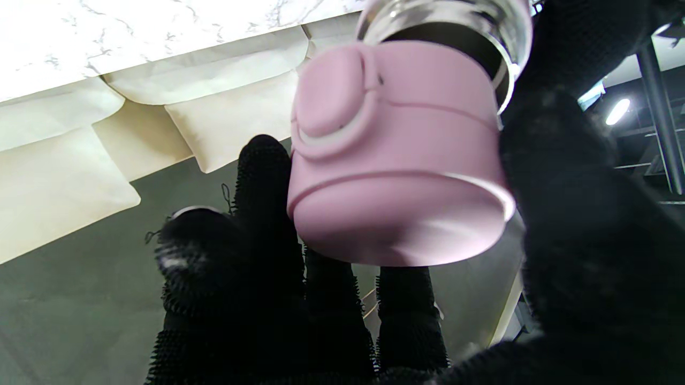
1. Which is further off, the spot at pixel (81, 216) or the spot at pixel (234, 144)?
the spot at pixel (234, 144)
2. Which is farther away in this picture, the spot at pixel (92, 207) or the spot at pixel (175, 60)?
the spot at pixel (175, 60)
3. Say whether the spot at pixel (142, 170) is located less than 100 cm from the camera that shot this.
yes
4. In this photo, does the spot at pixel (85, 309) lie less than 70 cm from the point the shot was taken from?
yes
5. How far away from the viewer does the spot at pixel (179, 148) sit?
about 56.7 cm
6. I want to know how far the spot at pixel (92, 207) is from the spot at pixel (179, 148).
about 17.3 cm
